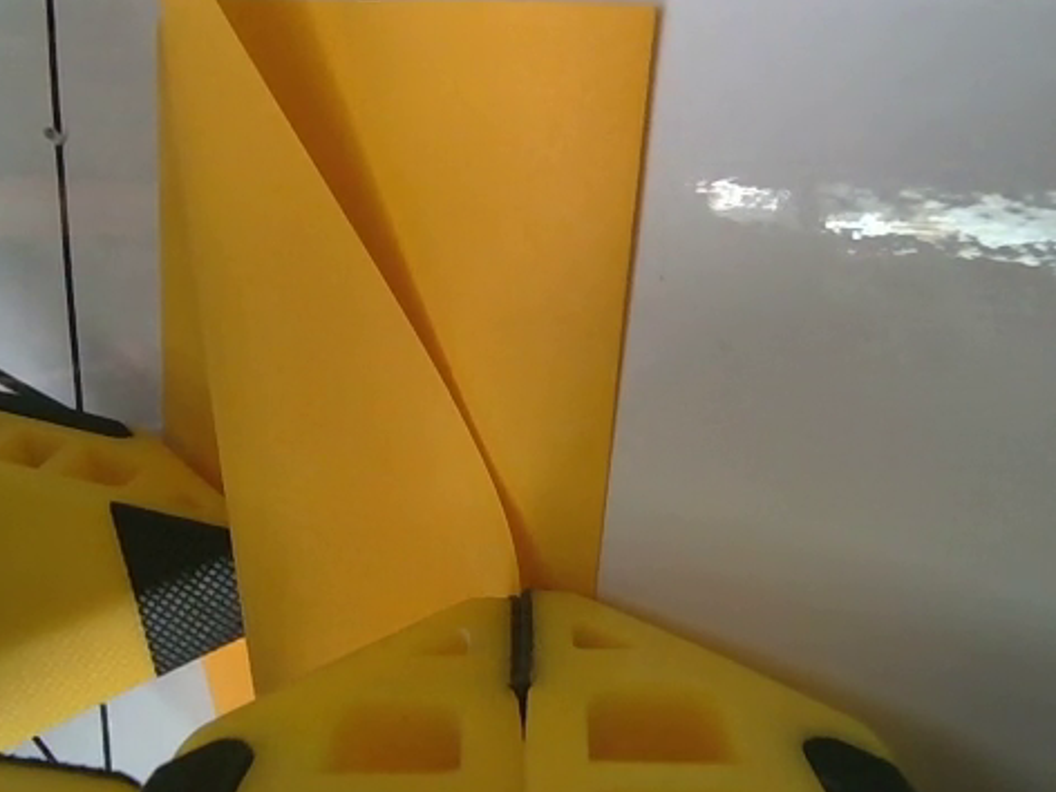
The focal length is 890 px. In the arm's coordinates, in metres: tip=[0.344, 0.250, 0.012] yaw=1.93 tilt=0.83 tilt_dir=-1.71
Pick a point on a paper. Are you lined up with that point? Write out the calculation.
Paper: at (408, 175)
Where the gripper would land if lowered straight down: (547, 635)
Offset right in the picture ≈ -0.014 m
Offset up in the picture ≈ 0.050 m
Picture right, in the arm's axes = (cos(yaw), sin(yaw)) = (cos(1.93), sin(1.93)) = (-0.352, 0.936)
Picture up, in the arm's axes = (-sin(yaw), cos(yaw)) = (-0.936, -0.352)
Move = offset right × picture right + offset up × picture up = -0.014 × (-0.352, 0.936) + 0.050 × (-0.936, -0.352) = (-0.042, -0.031) m
New position = tip + move = (0.344, 0.250) + (-0.042, -0.031) = (0.302, 0.219) m
Length of the move = √((-0.042)² + (-0.031)²) = 0.052 m
Lined up (within 0.02 m)? 0.052 ≥ 0.02, so no
